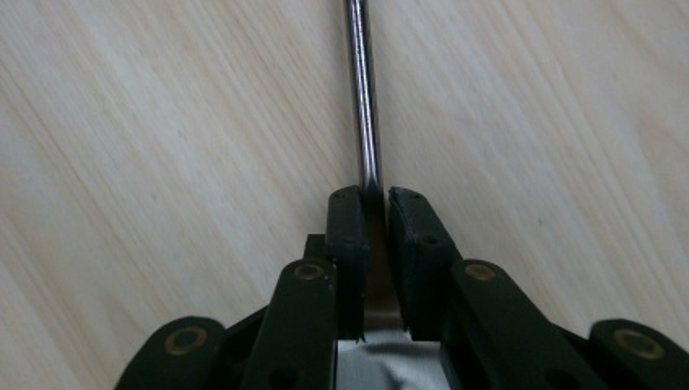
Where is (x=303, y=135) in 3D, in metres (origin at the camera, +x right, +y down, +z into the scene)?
(-0.013, -0.019, 0.113)

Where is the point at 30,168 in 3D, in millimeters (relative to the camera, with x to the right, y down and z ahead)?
(-101, -8, 112)

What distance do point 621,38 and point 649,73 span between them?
15 mm

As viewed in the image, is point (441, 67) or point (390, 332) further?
point (441, 67)

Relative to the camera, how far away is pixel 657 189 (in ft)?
0.375

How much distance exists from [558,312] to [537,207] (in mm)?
36

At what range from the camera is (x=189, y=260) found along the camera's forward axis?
114mm

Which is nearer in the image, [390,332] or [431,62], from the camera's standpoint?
[390,332]

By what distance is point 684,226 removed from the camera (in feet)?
0.377

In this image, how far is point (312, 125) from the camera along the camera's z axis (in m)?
0.113

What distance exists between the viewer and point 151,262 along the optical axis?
4.48 inches

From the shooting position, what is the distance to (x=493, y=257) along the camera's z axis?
0.377 ft

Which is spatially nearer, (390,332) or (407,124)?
(390,332)

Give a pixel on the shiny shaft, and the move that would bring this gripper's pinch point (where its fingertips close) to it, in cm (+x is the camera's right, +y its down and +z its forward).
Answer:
(363, 98), offset (-0.3, -3.4, -1.0)

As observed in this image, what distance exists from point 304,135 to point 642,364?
0.094 metres

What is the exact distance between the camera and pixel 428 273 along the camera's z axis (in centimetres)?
7.5

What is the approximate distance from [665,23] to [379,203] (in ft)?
0.363

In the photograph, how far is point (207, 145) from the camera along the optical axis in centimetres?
11.3
